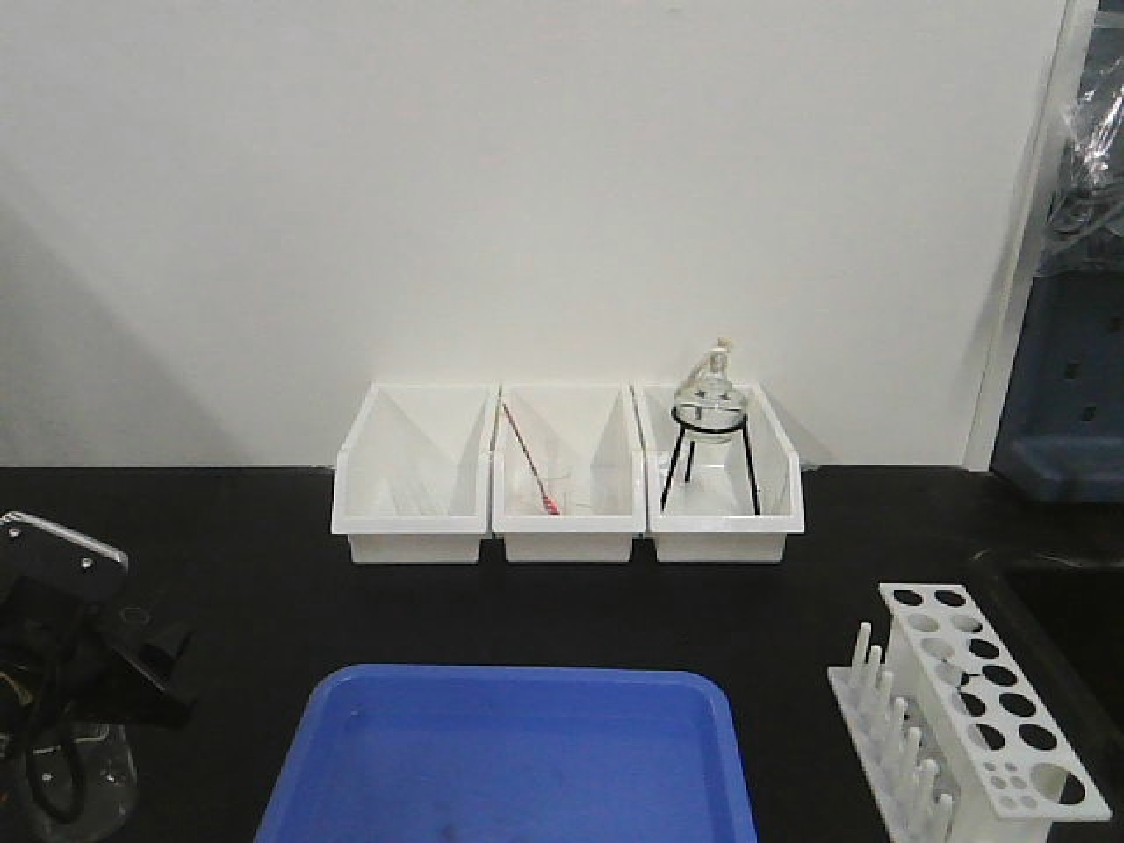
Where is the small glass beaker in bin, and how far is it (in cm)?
(555, 492), 98.9 cm
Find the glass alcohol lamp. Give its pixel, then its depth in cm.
(708, 403), 93.9 cm
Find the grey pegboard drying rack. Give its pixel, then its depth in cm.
(1073, 320), 97.8 cm
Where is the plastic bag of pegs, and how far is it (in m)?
(1082, 223), 0.876 m
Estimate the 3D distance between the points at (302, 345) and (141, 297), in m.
0.191
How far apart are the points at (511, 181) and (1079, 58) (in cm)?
59.0
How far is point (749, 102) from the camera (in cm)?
91.6
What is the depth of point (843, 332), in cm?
101.9
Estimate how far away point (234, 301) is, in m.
1.007
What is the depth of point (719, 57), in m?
0.896
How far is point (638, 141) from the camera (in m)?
0.929
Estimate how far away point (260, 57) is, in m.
0.899
